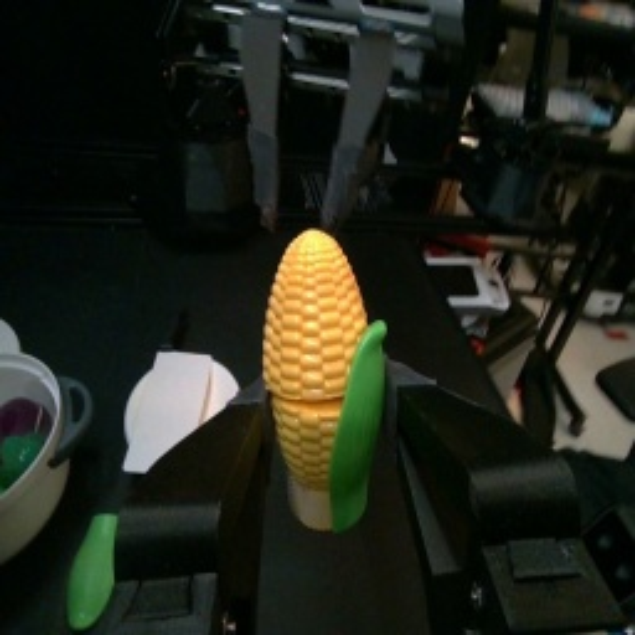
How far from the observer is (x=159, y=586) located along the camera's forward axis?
0.069 metres

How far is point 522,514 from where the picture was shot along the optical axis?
72mm

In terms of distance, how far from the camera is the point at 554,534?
0.236ft

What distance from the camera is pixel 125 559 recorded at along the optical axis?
0.226ft

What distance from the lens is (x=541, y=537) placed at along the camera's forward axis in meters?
0.072

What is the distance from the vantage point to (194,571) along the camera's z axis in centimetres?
6.9

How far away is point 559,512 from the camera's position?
0.236 ft
